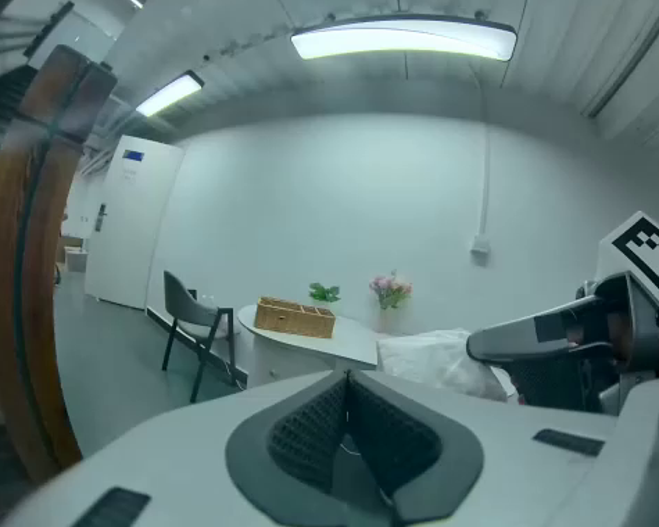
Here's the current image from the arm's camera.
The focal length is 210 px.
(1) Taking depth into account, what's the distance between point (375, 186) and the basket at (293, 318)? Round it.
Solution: ~100 cm
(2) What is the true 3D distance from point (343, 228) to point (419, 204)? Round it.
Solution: ~51 cm
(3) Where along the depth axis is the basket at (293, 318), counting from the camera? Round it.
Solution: ~80 cm
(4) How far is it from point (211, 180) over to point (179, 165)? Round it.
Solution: ~87 cm
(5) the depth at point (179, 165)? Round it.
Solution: ~225 cm
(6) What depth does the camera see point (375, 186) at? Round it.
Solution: ~132 cm
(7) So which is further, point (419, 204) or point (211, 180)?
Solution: point (211, 180)
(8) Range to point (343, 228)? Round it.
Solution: ~137 cm
